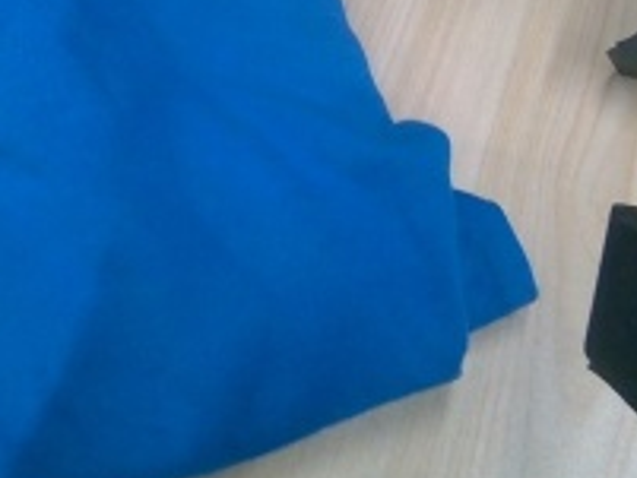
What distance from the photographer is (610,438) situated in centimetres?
17.1

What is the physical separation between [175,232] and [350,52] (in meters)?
0.07

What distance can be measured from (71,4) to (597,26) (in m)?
0.16

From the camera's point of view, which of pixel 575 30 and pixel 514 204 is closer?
pixel 514 204

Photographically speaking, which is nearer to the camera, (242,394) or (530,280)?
(242,394)

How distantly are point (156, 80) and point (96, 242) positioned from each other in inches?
1.78

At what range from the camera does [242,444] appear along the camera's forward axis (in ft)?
0.44

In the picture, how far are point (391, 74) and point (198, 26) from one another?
0.187 ft

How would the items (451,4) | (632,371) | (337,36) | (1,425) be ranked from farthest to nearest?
1. (451,4)
2. (337,36)
3. (1,425)
4. (632,371)

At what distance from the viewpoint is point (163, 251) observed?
5.68 inches

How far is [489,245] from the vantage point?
6.40 inches

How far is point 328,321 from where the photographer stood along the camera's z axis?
14.5cm

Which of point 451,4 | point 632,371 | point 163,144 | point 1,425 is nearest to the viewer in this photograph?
point 632,371

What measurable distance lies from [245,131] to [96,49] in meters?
0.04

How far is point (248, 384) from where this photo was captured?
5.38 inches

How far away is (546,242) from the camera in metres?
0.19

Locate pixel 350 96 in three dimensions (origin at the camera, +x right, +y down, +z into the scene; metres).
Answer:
(0.007, -0.036, 0.173)

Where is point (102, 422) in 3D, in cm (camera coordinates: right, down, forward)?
(-4.1, 3.5, 12.9)

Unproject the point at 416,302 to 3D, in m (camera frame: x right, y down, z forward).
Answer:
(0.020, 0.013, 0.149)

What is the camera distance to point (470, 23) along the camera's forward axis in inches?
8.20

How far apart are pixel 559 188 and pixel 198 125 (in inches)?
3.87

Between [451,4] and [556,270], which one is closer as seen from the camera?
[556,270]

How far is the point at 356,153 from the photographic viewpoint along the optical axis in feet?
0.53
